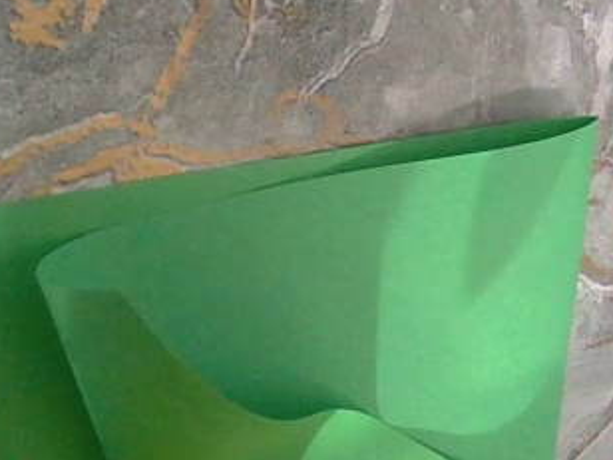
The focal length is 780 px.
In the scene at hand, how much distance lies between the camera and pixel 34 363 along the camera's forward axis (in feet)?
0.226

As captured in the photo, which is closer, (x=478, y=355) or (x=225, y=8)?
(x=225, y=8)

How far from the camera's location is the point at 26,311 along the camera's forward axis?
68 mm

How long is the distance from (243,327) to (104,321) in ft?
0.054

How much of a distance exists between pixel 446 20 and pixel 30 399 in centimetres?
6.4

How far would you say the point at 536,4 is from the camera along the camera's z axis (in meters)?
0.107

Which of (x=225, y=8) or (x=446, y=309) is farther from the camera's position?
(x=446, y=309)

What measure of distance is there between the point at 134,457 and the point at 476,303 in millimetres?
52

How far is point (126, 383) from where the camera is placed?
7.4 cm

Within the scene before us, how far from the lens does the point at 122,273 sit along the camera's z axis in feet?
0.238

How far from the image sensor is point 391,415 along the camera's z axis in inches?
4.00

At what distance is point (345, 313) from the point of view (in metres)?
0.092

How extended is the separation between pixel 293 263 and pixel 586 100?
0.061 meters

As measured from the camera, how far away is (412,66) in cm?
9.4

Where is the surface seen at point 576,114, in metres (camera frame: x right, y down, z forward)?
(0.041, -0.017, 0.119)

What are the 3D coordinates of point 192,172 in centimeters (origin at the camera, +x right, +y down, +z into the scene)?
(-1.1, -0.6, 7.7)

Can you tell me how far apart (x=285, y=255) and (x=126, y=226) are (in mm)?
19

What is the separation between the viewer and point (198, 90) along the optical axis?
76 millimetres

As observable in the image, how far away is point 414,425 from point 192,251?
1.78 inches

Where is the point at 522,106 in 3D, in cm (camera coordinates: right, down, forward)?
(3.0, -1.7, 11.0)

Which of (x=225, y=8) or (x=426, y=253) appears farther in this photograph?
(x=426, y=253)
